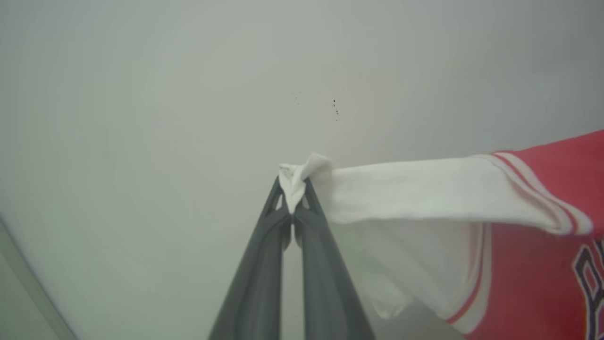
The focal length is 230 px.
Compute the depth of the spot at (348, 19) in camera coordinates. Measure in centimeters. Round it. 53 centimeters
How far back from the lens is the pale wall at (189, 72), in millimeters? 492 millimeters
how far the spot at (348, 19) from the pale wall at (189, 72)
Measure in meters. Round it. 0.38 meters
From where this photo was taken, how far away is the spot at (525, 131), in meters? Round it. 0.63 meters
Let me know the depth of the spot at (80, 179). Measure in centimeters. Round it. 49 centimeters
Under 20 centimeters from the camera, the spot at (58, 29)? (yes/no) no
